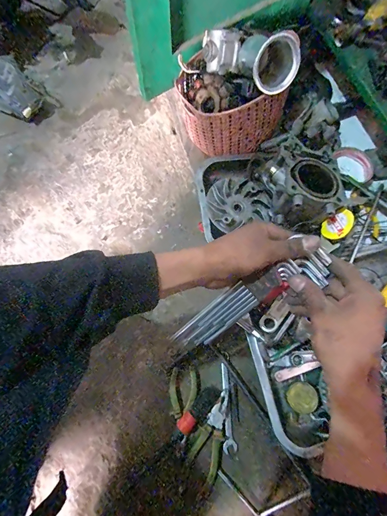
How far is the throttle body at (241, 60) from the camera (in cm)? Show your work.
Opposite edges: (203, 54), (301, 56)
Actual span: about 14.7 cm
Span in the image = sqrt((301 - 203)^2 + (56 - 54)^2) = 98 px
Focal length: about 290 px
Distance = focal length * actual span / span in the image = 290 * 14.7 / 98 = 43.5 cm
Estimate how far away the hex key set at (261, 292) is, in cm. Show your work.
Opposite edges: (172, 337), (331, 260)
Actual span: about 20.8 cm
Span in the image = sqrt((331 - 172)^2 + (337 - 260)^2) = 177 px
Distance = focal length * actual span / span in the image = 290 * 20.8 / 177 = 34.1 cm
